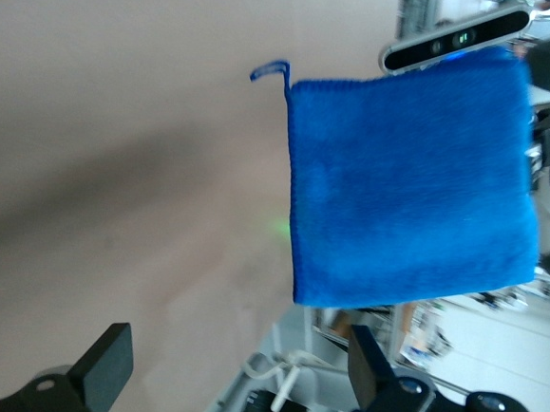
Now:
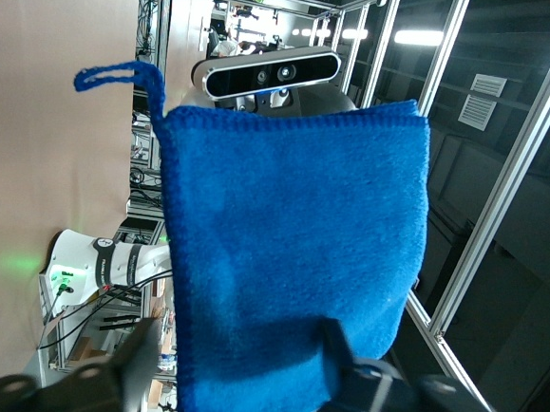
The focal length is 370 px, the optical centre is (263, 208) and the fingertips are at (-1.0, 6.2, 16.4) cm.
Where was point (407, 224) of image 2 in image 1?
[488, 155]
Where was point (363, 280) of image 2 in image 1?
[433, 196]
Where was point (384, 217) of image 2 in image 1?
[458, 148]
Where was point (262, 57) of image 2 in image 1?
[439, 29]
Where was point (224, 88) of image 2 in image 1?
[400, 63]
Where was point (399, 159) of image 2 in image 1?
[475, 99]
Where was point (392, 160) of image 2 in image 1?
[466, 100]
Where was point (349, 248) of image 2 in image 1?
[420, 169]
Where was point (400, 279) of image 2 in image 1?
[485, 205]
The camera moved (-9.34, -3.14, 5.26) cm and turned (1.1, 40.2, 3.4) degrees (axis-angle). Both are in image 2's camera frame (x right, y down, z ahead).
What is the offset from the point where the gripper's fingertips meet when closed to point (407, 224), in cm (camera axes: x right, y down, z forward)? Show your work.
Same point in image 1: (488, 155)
Lens distortion: small
Without the rotation = (488, 155) rotated by (-1.1, -40.2, -3.4) degrees = (202, 165)
Shift in x = 202 - 407 = -205 px
Pixels from centre = 202 - 263 = -61 px
Depth = (focal length * move right - pixels from centre * move ahead) / shift = (370 * (-9.34) - (-61) * 5.26) / (-205) = (-3455.8 - (-320.86)) / (-205) = -3134.94 / (-205) = 15.3 cm
Right of the camera = (x - centre x) * depth / focal length = (407 - 263) * 15.3 / 370 = 6.0 cm
Down from the camera = (y - centre y) * depth / focal length = (224 - 208) * 15.3 / 370 = 0.7 cm
Offset = (right, down, depth) - fingertips = (6.0, 0.7, 15.3) - (-1.0, 6.2, 16.4) = (7.0, -5.5, -1.1) cm
Is that point where the fingertips would close? no
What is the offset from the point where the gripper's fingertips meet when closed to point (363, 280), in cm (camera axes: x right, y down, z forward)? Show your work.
Same point in image 1: (433, 196)
Lens distortion: small
Without the rotation = (433, 196) rotated by (-1.1, -40.2, -3.4) degrees = (160, 202)
Shift in x = 160 - 363 = -203 px
Pixels from centre = 160 - 263 = -103 px
Depth = (focal length * move right - pixels from centre * move ahead) / shift = (370 * (-9.34) - (-103) * 5.26) / (-203) = (-3455.8 - (-541.78)) / (-203) = -2914.02 / (-203) = 14.4 cm
Right of the camera = (x - centre x) * depth / focal length = (363 - 263) * 14.4 / 370 = 3.9 cm
Down from the camera = (y - centre y) * depth / focal length = (280 - 208) * 14.4 / 370 = 2.8 cm
Offset = (right, down, depth) - fingertips = (3.9, 2.8, 14.4) - (-1.0, 6.2, 16.4) = (4.9, -3.4, -2.0) cm
Is that point where the fingertips would close? no
